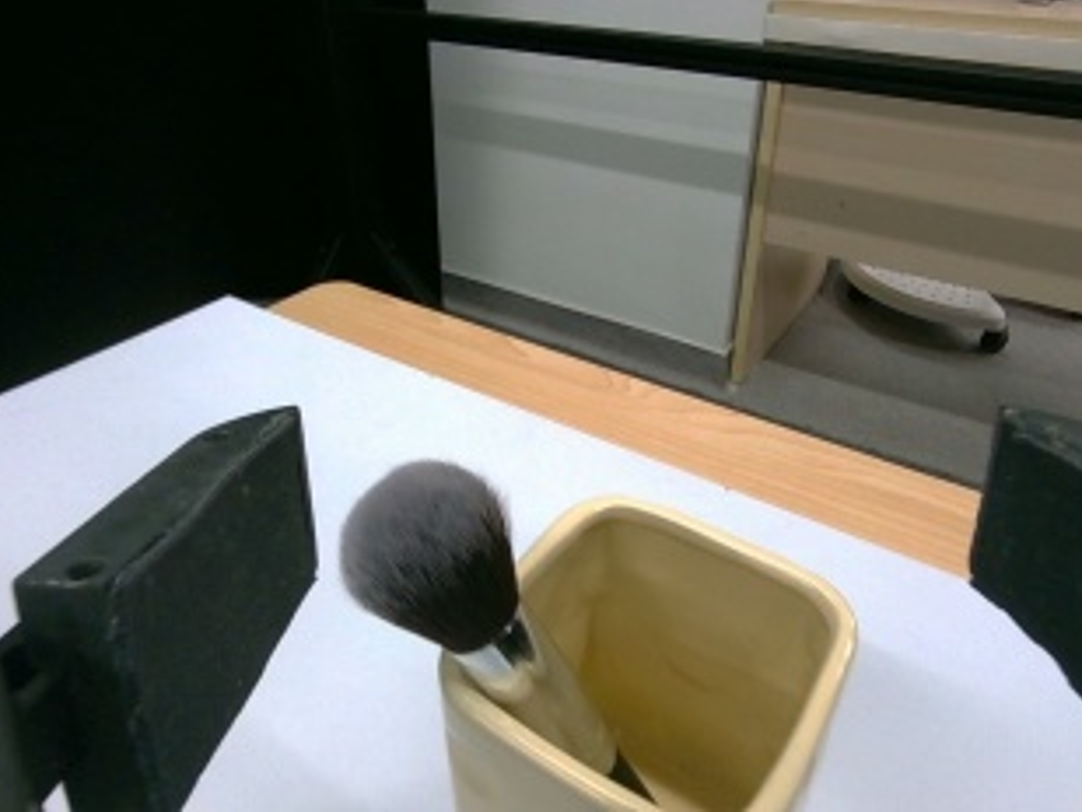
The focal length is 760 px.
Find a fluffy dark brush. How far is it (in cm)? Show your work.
Pixel: (425, 540)
Edges: (354, 511), (516, 586)
Size in the image = √((516 − 354)² + (586 − 511)²) = 179 px
Actual size ≈ 3.6 cm
Distance from the camera = focal length × actual size / size in the image = 760 × 3.6 / 179 = 15.3 cm
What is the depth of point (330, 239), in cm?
155.1
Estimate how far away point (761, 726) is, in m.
0.225
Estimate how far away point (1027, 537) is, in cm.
8.6
